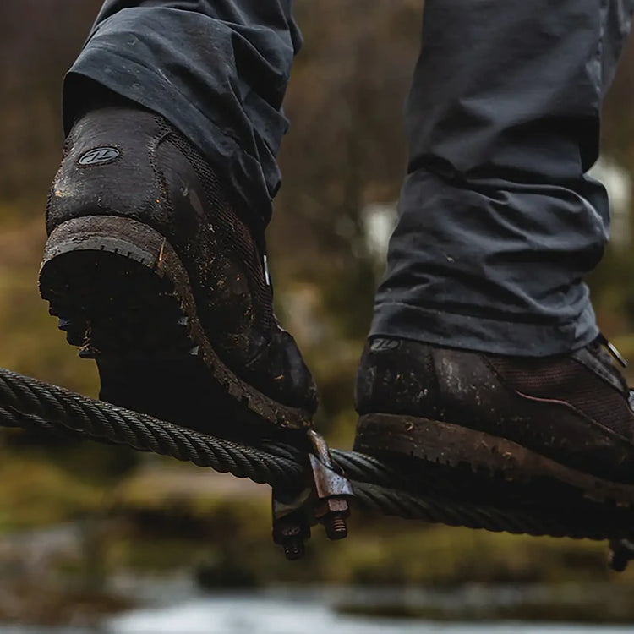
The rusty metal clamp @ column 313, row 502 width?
5.5 centimeters

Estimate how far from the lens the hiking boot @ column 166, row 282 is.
106.6 centimeters

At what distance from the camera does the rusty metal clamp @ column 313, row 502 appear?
122.5 centimeters

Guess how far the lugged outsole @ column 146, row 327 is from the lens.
108.9 centimeters

